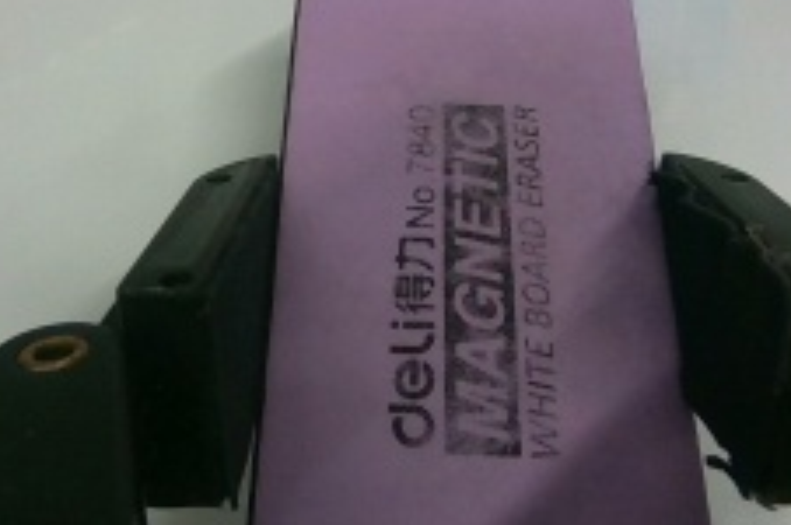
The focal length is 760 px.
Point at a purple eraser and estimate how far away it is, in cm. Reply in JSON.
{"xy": [481, 477], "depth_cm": 7.6}
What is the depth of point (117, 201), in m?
0.133
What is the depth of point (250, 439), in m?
0.079
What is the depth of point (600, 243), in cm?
8.8
